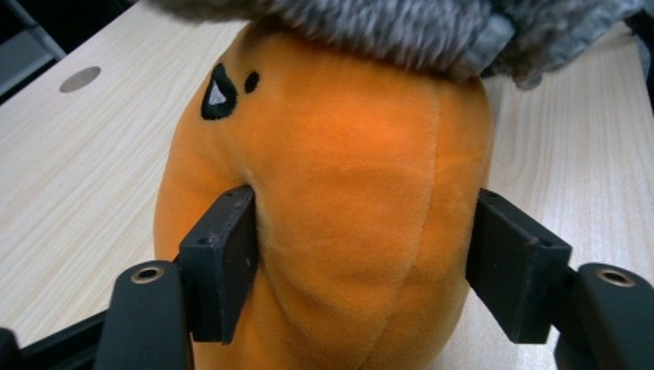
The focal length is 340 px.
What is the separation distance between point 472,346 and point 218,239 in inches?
4.75

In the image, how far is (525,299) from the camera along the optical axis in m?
0.07

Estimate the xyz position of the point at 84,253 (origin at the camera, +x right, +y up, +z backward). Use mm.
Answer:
(-159, -45, -217)

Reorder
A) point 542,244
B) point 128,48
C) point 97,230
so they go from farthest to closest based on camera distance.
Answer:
point 128,48, point 97,230, point 542,244

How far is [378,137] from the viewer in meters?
0.08

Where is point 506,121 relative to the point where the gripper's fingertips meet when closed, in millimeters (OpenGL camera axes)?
(101, 47, -91)

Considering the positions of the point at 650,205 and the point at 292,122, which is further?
the point at 650,205

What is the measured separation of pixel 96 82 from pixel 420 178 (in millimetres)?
419

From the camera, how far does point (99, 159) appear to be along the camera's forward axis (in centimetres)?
27.9

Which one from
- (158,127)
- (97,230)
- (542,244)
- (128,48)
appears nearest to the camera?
(542,244)

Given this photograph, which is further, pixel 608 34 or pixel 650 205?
pixel 608 34

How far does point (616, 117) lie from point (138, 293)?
24.2 cm

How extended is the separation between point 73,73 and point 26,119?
8.2 centimetres

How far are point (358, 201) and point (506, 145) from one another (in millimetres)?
150

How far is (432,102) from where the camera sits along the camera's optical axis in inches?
2.77

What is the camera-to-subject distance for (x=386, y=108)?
7.9 cm

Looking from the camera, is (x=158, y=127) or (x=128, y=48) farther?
(x=128, y=48)

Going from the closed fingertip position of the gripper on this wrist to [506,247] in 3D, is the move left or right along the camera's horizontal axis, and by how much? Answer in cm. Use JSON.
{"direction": "right", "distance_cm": 3.1}

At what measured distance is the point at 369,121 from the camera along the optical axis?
82 millimetres

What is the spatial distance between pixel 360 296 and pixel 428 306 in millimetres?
17

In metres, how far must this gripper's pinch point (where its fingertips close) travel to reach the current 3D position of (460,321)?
0.08

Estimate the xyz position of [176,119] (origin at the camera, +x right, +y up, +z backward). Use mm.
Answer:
(-130, 57, -288)

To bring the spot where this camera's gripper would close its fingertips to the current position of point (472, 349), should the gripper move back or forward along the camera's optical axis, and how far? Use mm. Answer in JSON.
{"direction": "forward", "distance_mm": 22}

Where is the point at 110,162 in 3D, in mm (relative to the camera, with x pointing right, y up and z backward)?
(-178, 19, -272)

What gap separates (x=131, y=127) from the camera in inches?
11.69

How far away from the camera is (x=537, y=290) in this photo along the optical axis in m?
0.07

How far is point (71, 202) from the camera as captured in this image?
0.25m
